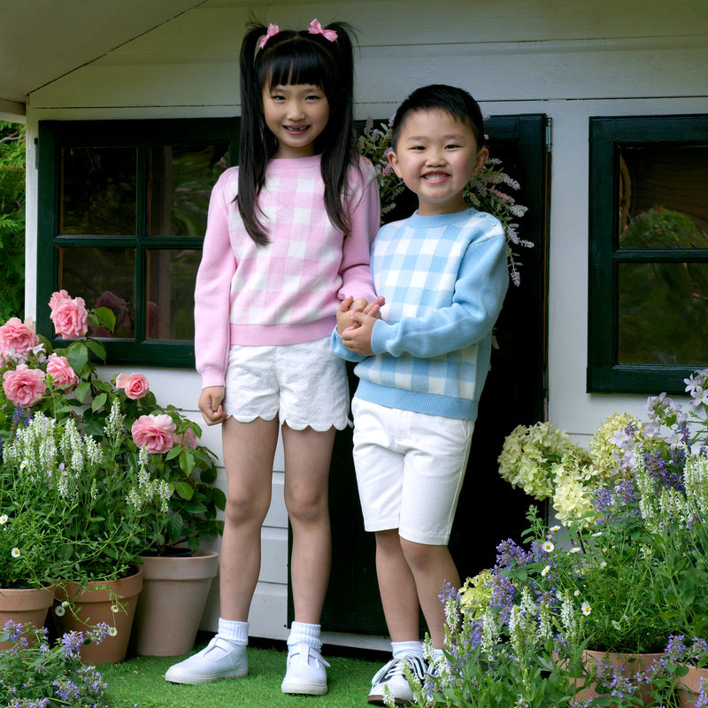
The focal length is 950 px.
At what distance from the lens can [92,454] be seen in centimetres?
313

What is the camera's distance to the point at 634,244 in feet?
10.5

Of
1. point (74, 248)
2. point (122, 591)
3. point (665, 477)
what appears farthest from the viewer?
point (74, 248)

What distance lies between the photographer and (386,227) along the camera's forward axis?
3.00 m

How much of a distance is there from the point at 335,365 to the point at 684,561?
125cm

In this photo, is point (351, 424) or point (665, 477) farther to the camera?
point (351, 424)

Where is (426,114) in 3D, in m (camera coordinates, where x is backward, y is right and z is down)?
(-2.77, 0.21, -0.70)

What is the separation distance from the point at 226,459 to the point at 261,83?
120 centimetres

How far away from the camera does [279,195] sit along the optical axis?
2.99m

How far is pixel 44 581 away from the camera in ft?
9.91

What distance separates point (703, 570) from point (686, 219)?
1407 millimetres

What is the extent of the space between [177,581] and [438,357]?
133cm

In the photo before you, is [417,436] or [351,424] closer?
[417,436]

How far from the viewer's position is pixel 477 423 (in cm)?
330

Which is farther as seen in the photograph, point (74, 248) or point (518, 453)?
point (74, 248)

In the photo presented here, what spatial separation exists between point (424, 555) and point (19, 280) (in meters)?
4.25

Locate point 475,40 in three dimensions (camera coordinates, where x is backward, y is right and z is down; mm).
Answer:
(-3318, 426, -1099)

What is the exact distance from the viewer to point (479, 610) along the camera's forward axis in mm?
2521

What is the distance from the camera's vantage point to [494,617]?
2.13 metres

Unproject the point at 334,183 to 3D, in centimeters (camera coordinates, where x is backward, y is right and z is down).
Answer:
(-297, -6, -53)

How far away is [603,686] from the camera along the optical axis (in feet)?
6.67

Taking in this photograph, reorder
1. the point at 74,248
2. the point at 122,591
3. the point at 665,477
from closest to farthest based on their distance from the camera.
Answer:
1. the point at 665,477
2. the point at 122,591
3. the point at 74,248

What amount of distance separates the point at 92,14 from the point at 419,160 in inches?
58.1
